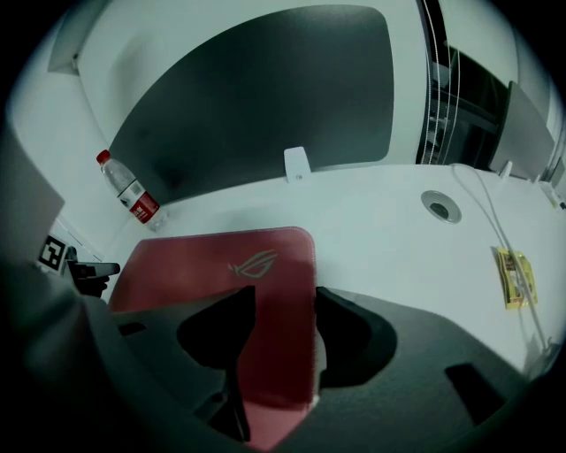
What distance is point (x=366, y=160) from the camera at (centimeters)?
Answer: 18.9 centimeters
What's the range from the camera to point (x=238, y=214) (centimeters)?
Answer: 20.7 centimeters
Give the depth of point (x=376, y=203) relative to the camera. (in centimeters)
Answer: 15.4 centimeters
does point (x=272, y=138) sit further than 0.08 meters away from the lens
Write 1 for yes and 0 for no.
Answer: 1
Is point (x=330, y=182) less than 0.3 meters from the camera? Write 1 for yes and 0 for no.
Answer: 1
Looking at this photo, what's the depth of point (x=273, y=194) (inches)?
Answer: 8.5 inches
